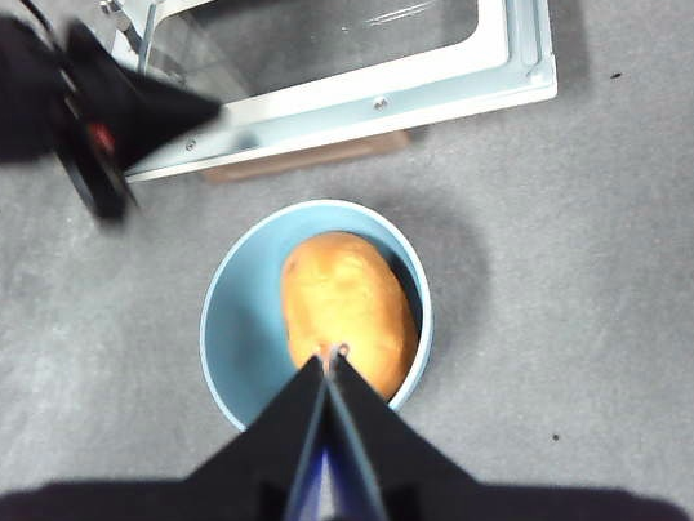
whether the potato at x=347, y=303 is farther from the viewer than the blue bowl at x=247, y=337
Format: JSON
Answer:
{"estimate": false}
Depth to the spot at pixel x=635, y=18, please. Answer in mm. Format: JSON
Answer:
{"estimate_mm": 313}
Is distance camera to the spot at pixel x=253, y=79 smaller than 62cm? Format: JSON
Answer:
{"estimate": true}
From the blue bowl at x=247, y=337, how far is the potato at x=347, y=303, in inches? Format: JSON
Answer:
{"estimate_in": 3.1}
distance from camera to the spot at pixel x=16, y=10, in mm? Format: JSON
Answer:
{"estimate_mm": 533}
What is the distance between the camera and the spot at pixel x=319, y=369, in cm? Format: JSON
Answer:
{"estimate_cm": 12.0}
